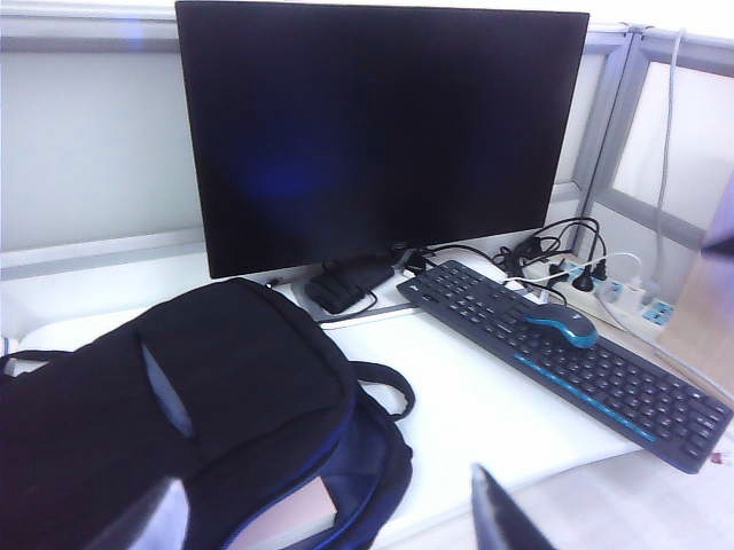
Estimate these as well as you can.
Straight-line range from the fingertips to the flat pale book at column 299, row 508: 38.8 cm.
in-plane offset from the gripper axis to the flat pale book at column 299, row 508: 5.8 cm left, 30.9 cm down.
